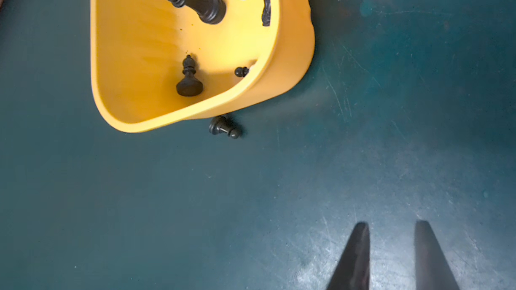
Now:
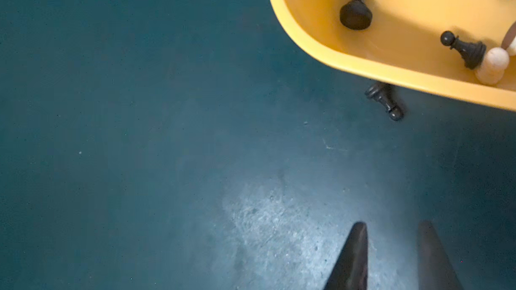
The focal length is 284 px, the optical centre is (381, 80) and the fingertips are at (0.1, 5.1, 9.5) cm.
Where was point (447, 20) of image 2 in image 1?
[245, 57]
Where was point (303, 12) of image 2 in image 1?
[134, 109]
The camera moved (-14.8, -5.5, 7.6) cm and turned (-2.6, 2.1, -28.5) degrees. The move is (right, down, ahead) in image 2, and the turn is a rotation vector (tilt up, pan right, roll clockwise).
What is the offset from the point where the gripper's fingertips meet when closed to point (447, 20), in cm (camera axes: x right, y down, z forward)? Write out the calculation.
Same point in image 1: (245, 57)
Lens distortion: small
Corrected for the turn = (245, 57) rotated by (2.6, -2.1, 28.5) degrees = (263, -23)
Shift in x = 263 − 447 = -184 px
Pixels from centre = 263 − 381 = -118 px
Depth = (focal length × move right − pixels from centre × move ahead) / shift = (284 × (-14.8) − (-118) × 7.6) / (-184) = (-4203.2 − (-896.8)) / (-184) = -3306.4 / (-184) = 18.0 cm
Right of the camera ≈ 4.2 cm
Down from the camera ≈ -3.6 cm
Offset = (right, down, depth) − fingertips = (4.2, -3.6, 18.0) − (0.1, 5.1, 9.5) = (4.1, -8.7, 8.5) cm
Would closing now pinch that exact spot? no
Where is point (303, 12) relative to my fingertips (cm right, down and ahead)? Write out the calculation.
Same point in image 1: (134, 109)
Lens distortion: small
Corrected for the turn = (134, 109) rotated by (2.6, -2.1, 28.5) degrees = (134, -31)
Shift in x = 134 − 303 = -169 px
Pixels from centre = 134 − 381 = -247 px
Depth = (focal length × move right − pixels from centre × move ahead) / shift = (284 × (-14.8) − (-247) × 7.6) / (-169) = (-4203.2 − (-1877.2)) / (-169) = -2326 / (-169) = 13.8 cm
Right of the camera ≈ -3.7 cm
Down from the camera ≈ -3.1 cm
Offset = (right, down, depth) − fingertips = (-3.7, -3.1, 13.8) − (0.1, 5.1, 9.5) = (-3.8, -8.2, 4.3) cm
Would closing now pinch that exact spot? no
